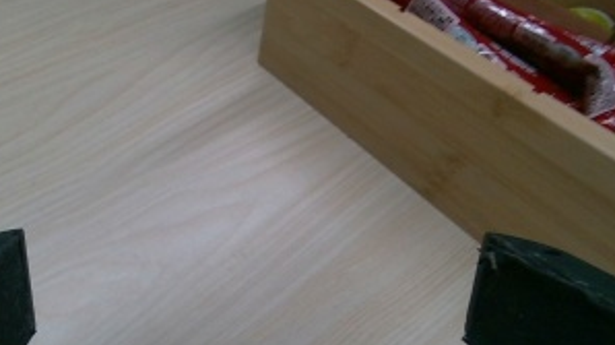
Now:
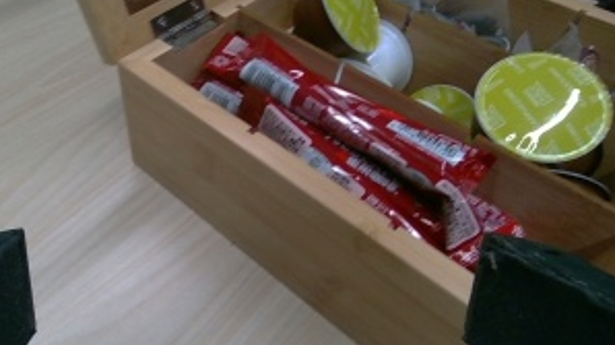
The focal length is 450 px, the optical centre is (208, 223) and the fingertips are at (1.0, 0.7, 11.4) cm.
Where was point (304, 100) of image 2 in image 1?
out of view
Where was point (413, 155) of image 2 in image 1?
[562, 34]
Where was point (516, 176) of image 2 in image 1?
out of view
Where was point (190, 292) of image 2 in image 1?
[306, 170]
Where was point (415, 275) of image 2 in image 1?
[559, 132]
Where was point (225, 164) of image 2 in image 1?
[368, 43]
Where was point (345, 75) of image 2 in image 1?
out of view
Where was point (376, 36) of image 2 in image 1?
out of view
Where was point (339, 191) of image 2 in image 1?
[484, 61]
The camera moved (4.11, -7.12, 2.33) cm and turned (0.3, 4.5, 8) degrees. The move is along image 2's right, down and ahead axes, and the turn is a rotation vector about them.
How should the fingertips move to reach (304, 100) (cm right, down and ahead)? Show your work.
Match in image 1: out of view, so can't triangulate
Estimated depth: about 20.1 cm
Right of the camera = (x - centre x) * depth / focal length = (304 - 208) * 20.1 / 450 = 4.3 cm
Down from the camera = (y - centre y) * depth / focal length = (100 - 223) * 20.1 / 450 = -5.5 cm
Offset = (right, down, depth) - fingertips = (4.3, -5.5, 20.1) - (1.0, 0.7, 11.4) = (3.3, -6.2, 8.7) cm
If I closed now, would that point be between the fingertips? no
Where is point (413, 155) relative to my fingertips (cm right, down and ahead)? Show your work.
Match in image 1: (562, 34)
Lens distortion: small
Corrected for the turn = (562, 34) rotated by (-0.3, -4.5, -8) degrees = (480, 4)
Shift in y = 4 - 155 = -151 px
Pixels from centre = 4 - 223 = -219 px
Depth = (focal length * move down - pixels from centre * move ahead) / shift = (450 * (-7.12) - (-219) * 2.33) / (-151) = (-3204 - (-510.27)) / (-151) = -2693.73 / (-151) = 17.8 cm
Right of the camera = (x - centre x) * depth / focal length = (413 - 208) * 17.8 / 450 = 8.1 cm
Down from the camera = (y - centre y) * depth / focal length = (155 - 223) * 17.8 / 450 = -2.7 cm
Offset = (right, down, depth) - fingertips = (8.1, -2.7, 17.8) - (1.0, 0.7, 11.4) = (7.1, -3.4, 6.4) cm
If I closed now, would that point be between the fingertips? no
